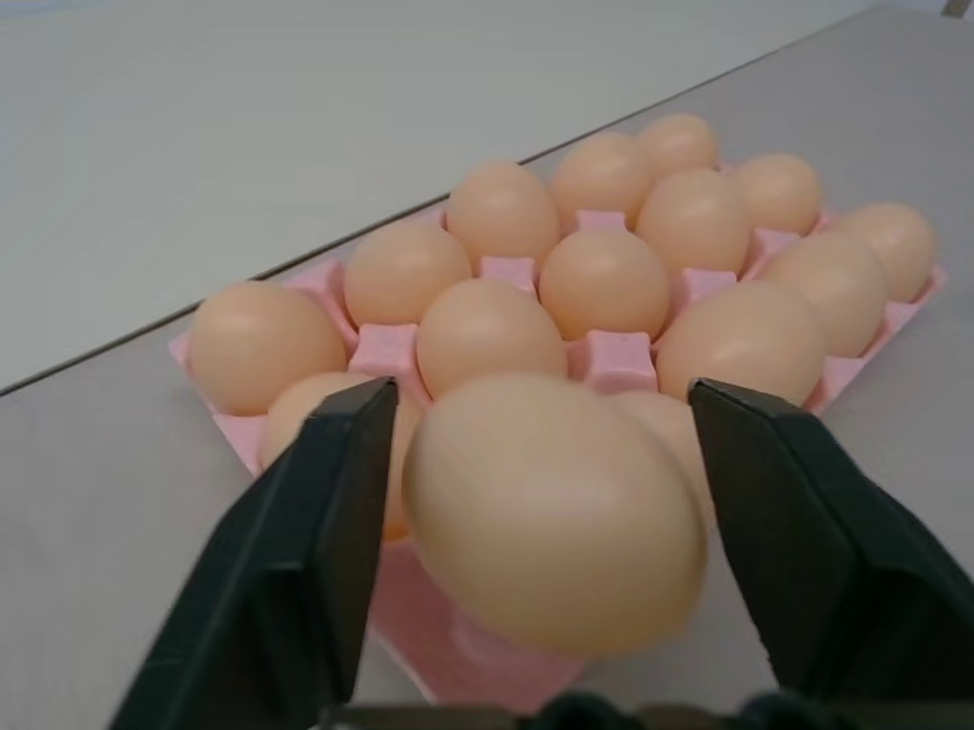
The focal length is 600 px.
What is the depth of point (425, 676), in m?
0.112
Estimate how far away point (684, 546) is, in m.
0.084
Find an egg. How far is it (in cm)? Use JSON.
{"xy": [556, 523], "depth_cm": 7.9}
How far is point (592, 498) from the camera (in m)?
0.080
